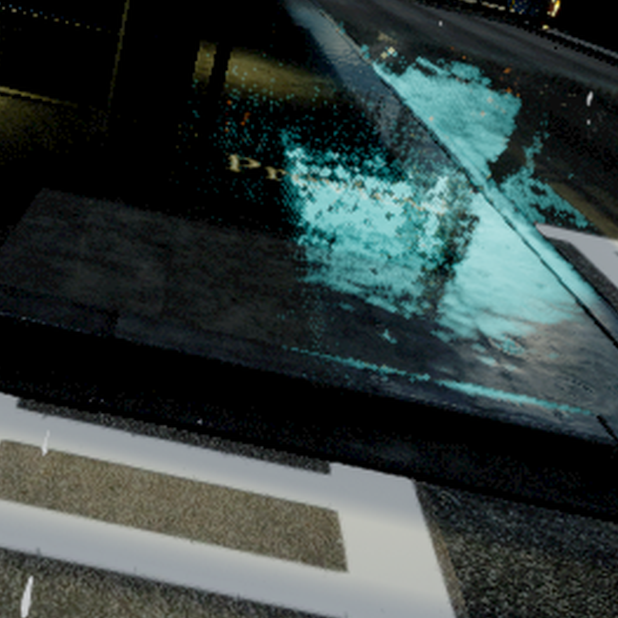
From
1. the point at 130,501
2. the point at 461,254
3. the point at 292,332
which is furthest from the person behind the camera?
the point at 461,254

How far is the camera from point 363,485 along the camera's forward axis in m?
4.69

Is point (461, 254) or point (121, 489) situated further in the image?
point (461, 254)

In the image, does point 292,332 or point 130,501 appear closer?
point 130,501

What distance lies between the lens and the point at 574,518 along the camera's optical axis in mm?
5072

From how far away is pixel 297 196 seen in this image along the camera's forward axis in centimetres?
803

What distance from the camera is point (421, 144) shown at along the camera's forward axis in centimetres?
1163

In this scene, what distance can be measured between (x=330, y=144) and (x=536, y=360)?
16.6 feet

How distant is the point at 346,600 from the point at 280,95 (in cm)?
976

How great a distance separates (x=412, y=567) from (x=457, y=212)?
17.9 ft

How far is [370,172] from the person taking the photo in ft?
31.3

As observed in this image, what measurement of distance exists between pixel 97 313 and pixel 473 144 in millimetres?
10385

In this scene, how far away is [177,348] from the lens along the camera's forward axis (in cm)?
479

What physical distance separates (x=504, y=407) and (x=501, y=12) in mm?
53257

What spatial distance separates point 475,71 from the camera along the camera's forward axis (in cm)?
2324

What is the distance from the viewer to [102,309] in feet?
16.1

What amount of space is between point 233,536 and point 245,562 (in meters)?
0.16

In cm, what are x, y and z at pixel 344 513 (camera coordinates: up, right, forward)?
(-108, 15, 443)

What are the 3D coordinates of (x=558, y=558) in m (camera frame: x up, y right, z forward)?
(-1.32, 1.31, 4.70)

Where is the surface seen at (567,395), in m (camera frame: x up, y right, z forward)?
(-0.55, 1.75, 5.83)

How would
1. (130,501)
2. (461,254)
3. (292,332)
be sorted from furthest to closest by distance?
(461,254) > (292,332) > (130,501)

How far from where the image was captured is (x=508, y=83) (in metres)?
22.5
